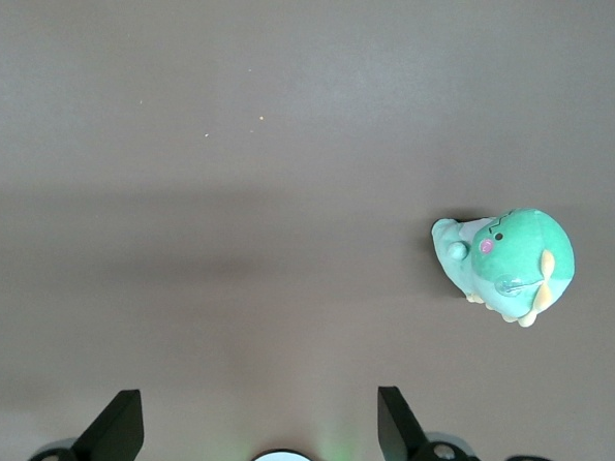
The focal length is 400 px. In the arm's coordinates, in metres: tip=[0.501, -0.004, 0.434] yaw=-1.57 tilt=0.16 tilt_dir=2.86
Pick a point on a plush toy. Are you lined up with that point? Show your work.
Plush toy: pixel (510, 260)
Going straight down, the gripper lands at: (289, 209)
Offset right in the image ~ 0.244 m
Offset up in the image ~ -0.029 m
Image right, in the arm's axes = (cos(yaw), sin(yaw)) = (cos(-1.57), sin(-1.57)) = (0.001, -1.000)
Image up, in the arm's axes = (-sin(yaw), cos(yaw)) = (1.000, 0.001)
Move = offset right * image right + offset up * image up = 0.244 * (0.001, -1.000) + (-0.029) * (1.000, 0.001) = (-0.029, -0.244) m
Goal = tip + move = (0.501, -0.004) + (-0.029, -0.244) = (0.472, -0.248) m
Distance to move = sqrt((-0.029)**2 + (-0.244)**2) = 0.246 m
Lined up (within 0.02 m)? 0.246 >= 0.02, so no
